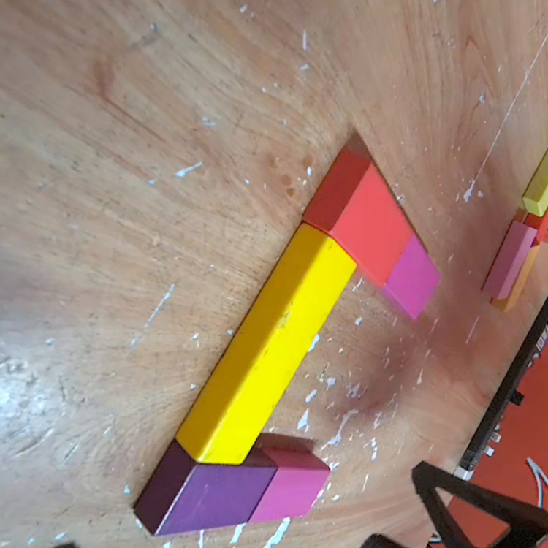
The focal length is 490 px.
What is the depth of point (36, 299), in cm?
11.9
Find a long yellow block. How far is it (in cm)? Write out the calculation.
Position in the image: (275, 336)
Edge pixels: (201, 461), (332, 240)
Span in pixels = sqrt((332 - 201)^2 + (461 - 240)^2) = 257 px
Physical span ≈ 8.9 cm
Distance from the camera = focal length * physical span / span in pixels = 490 * 8.9 / 257 = 17.0 cm
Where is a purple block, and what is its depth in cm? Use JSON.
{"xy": [192, 497], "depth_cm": 18.0}
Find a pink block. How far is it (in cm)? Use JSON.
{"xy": [518, 242], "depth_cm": 39.3}
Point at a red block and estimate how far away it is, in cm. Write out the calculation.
Position in the image: (352, 208)
Edge pixels: (339, 244), (388, 189)
Span in pixels = sqrt((388 - 339)^2 + (244 - 189)^2) = 74 px
Physical span ≈ 2.9 cm
Distance from the camera = focal length * physical span / span in pixels = 490 * 2.9 / 74 = 19.2 cm
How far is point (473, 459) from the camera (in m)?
0.668
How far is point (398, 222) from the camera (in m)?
0.213
